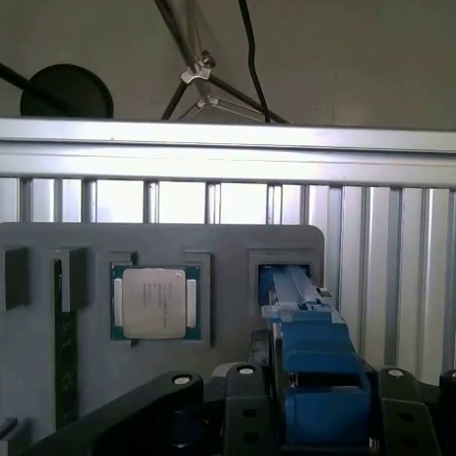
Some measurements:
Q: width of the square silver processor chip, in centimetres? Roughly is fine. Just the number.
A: 4
